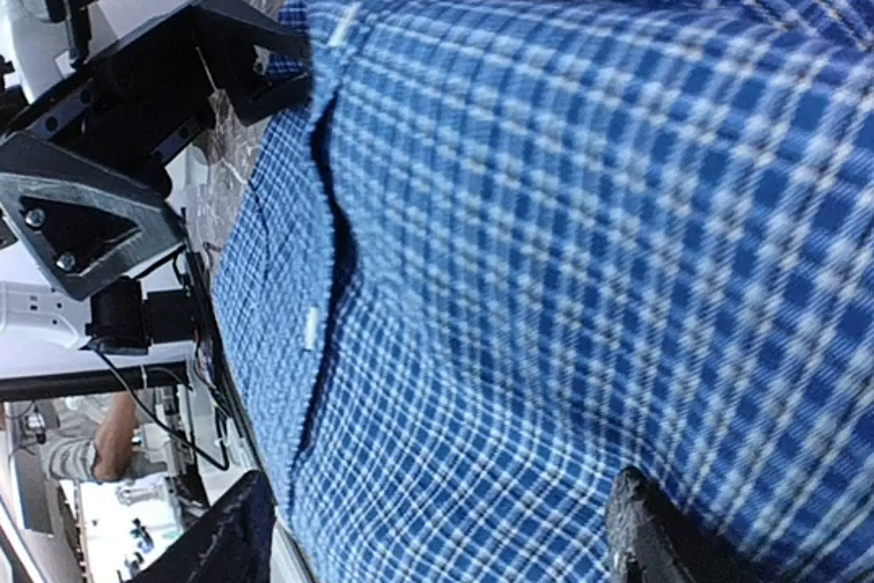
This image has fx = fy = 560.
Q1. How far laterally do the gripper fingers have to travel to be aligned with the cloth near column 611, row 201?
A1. Right by 24 mm.

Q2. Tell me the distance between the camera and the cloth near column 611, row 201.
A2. 77 mm.

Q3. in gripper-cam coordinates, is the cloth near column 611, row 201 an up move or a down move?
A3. Up.

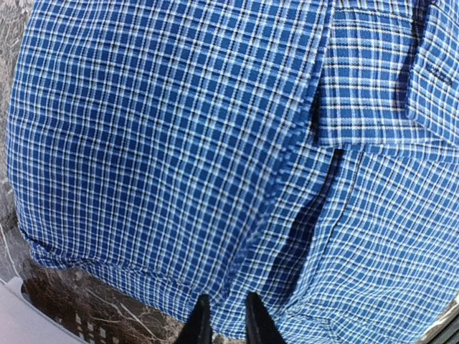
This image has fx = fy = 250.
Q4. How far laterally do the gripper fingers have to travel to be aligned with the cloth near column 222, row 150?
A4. Left by 3 mm.

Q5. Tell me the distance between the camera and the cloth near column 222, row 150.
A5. 96 mm.

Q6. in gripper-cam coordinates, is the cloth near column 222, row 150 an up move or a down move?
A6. Up.

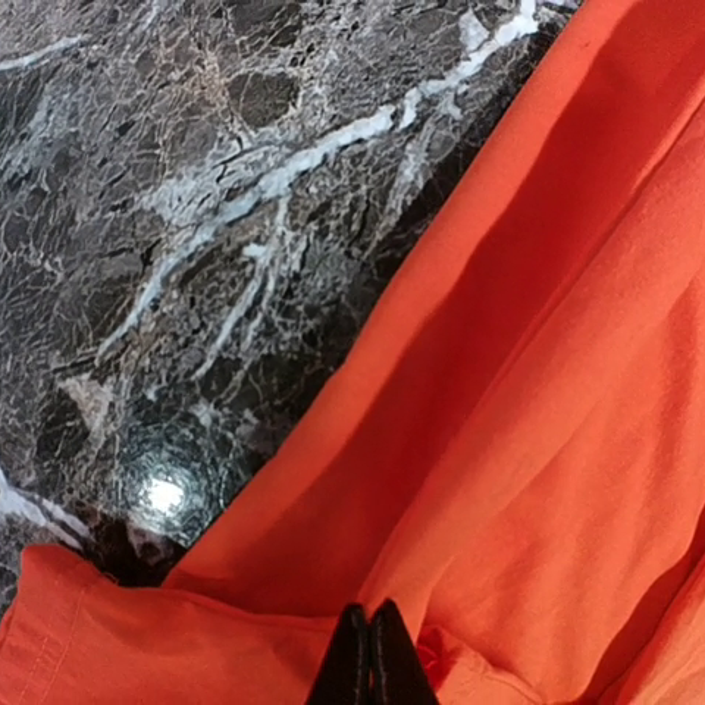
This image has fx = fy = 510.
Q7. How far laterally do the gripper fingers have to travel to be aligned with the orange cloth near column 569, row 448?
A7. Right by 51 mm.

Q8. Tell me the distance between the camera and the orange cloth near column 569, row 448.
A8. 119 mm.

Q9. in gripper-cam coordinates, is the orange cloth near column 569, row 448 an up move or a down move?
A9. Up.

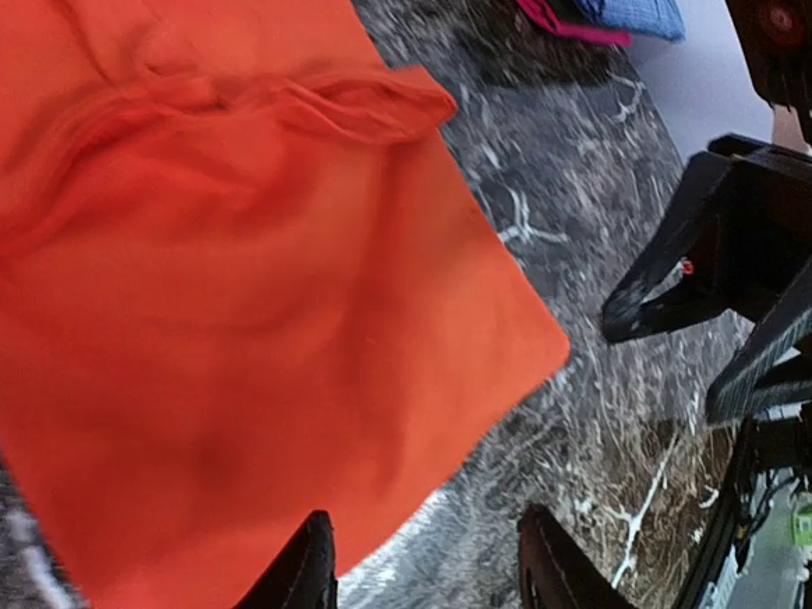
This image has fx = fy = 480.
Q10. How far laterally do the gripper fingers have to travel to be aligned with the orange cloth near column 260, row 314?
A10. Left by 57 mm.

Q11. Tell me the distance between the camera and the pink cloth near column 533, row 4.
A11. 368 mm.

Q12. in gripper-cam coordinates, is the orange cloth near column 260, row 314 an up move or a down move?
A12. Up.

